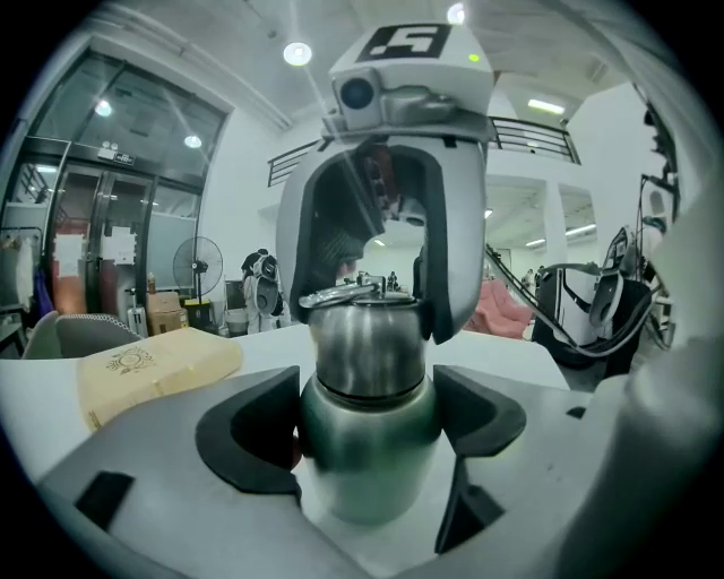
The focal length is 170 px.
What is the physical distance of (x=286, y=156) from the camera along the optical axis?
2.921 metres

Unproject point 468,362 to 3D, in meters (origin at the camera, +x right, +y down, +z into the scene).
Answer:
(0.172, 0.125, 0.244)

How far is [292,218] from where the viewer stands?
0.239 feet

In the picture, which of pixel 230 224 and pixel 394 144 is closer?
pixel 394 144

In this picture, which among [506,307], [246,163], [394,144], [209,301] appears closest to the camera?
[394,144]

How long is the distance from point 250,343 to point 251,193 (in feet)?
12.389

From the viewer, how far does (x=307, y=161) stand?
77 millimetres

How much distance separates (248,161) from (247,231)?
148.3cm

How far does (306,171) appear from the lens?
75 millimetres

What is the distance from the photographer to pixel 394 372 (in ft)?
0.200

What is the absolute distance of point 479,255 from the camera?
0.049 m

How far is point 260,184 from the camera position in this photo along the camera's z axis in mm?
2948

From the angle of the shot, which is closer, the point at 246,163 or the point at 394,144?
the point at 394,144

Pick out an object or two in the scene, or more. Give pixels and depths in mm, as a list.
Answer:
- steel travel cup (370, 434): 54 mm

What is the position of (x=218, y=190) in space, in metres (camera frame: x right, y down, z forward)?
(-2.540, -1.688, 2.191)

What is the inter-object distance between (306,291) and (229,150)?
4.123 meters

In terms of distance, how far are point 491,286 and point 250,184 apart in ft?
14.607

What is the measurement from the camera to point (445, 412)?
0.072 metres
